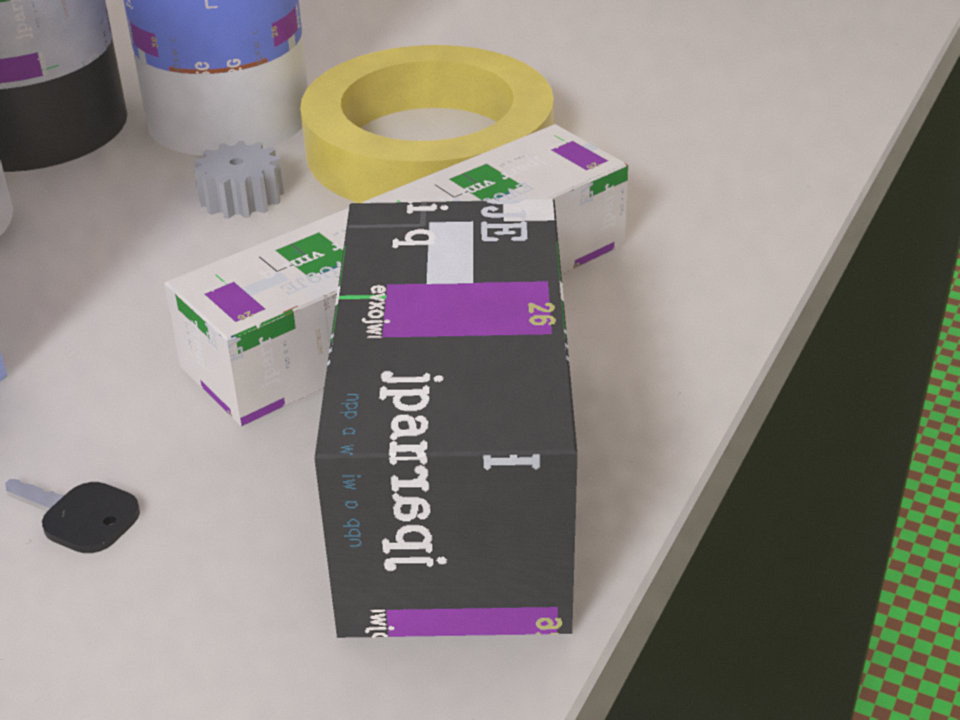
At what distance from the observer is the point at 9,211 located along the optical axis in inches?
22.17

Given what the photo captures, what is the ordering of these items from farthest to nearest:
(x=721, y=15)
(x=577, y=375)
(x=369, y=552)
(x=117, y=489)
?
1. (x=721, y=15)
2. (x=577, y=375)
3. (x=117, y=489)
4. (x=369, y=552)

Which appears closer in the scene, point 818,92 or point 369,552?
point 369,552

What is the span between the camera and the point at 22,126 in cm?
59.6

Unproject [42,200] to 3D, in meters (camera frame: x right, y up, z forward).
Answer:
(-0.187, 0.068, 0.588)

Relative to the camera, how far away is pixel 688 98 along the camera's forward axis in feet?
2.135

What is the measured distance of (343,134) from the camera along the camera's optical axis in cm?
57.9

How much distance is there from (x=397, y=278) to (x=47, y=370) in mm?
157

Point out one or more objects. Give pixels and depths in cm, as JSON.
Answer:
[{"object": "key", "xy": [81, 513], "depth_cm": 43.0}]

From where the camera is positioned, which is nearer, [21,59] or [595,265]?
[595,265]

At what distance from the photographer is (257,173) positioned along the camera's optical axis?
1.866ft

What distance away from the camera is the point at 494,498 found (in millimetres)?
358

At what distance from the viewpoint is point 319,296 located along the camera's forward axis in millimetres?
461

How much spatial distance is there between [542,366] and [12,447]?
0.195 meters

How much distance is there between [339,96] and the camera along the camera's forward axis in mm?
607

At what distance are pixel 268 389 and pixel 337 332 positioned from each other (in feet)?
0.271

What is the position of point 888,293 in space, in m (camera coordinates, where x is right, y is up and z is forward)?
(0.292, 0.048, 0.983)

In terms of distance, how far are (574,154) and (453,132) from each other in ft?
0.360
